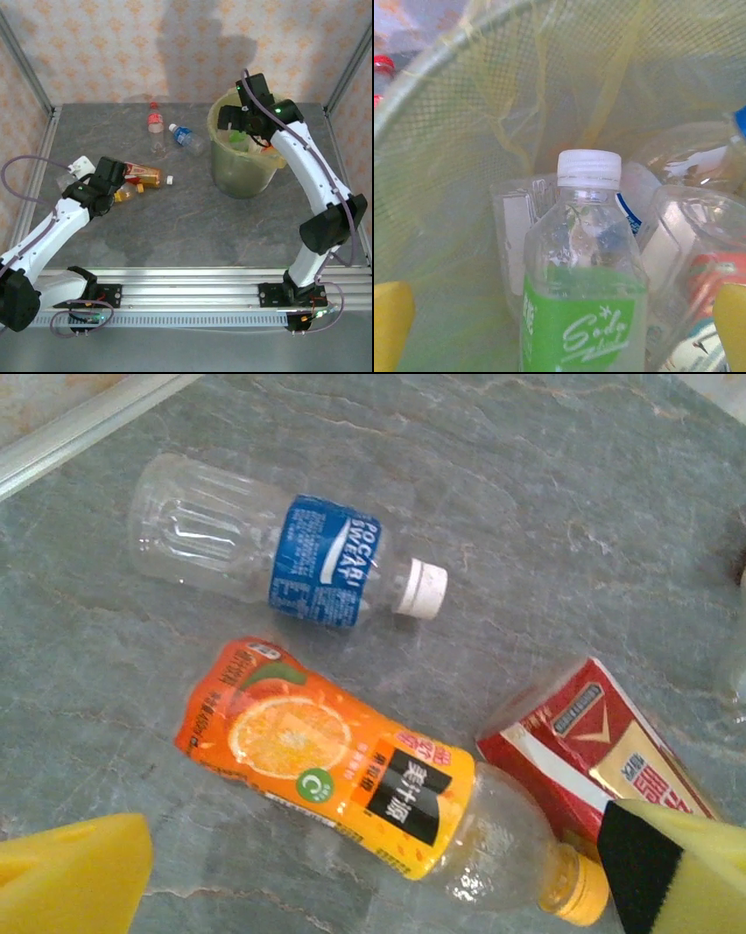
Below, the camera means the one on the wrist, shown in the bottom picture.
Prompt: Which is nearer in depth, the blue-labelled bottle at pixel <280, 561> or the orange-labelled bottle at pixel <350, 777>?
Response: The orange-labelled bottle sits closer.

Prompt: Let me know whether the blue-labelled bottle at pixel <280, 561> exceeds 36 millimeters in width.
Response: Yes

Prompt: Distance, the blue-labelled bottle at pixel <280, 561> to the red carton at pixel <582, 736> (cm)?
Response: Around 16.3 centimeters, point to point.

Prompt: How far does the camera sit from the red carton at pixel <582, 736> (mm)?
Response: Its depth is about 207 millimeters.

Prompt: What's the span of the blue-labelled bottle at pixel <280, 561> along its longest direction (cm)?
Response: Around 15.9 centimeters, longest side.

